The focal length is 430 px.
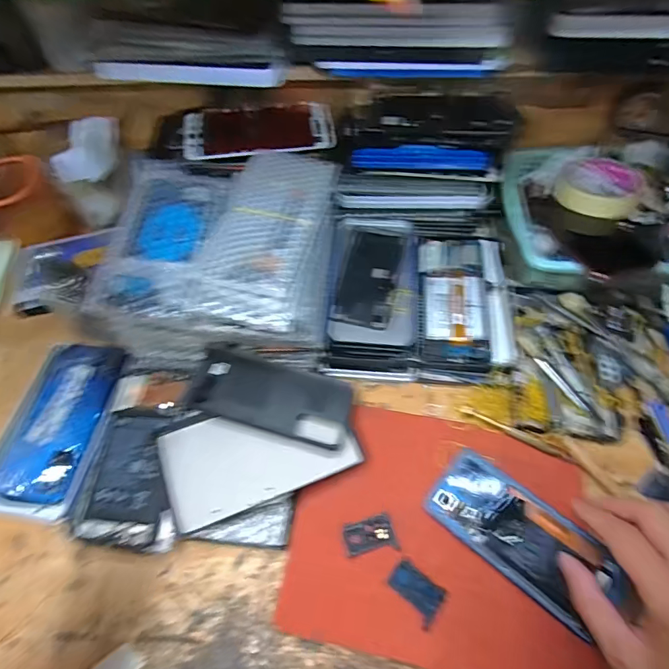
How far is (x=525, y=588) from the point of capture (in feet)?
1.14

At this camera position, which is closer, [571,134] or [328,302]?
[328,302]

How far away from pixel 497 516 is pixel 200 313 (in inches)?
12.05

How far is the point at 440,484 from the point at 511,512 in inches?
2.45

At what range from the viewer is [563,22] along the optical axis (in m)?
0.34

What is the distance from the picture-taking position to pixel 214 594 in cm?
36.2

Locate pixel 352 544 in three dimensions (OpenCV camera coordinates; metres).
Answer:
(0.016, 0.181, 0.371)

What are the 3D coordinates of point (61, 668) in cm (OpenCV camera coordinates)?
(-21.3, 26.1, 33.8)

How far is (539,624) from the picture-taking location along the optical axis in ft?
1.10

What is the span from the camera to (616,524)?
0.28m

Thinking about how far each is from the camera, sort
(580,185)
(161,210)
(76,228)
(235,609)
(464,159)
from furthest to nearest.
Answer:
(76,228)
(580,185)
(464,159)
(161,210)
(235,609)

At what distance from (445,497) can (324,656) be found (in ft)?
0.52

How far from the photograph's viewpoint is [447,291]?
0.47m

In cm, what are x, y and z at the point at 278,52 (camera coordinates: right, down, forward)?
(-4.9, -25.0, 38.3)

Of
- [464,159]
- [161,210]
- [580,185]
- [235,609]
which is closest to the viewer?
[235,609]

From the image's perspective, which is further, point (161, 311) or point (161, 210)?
point (161, 210)

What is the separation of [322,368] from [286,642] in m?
0.24

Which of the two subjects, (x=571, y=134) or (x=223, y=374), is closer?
(x=223, y=374)

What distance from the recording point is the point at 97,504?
37.7 cm

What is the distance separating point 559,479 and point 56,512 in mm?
457

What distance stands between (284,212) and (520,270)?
281 mm

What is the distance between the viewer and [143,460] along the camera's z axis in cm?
39.7

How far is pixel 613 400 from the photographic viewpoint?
417mm
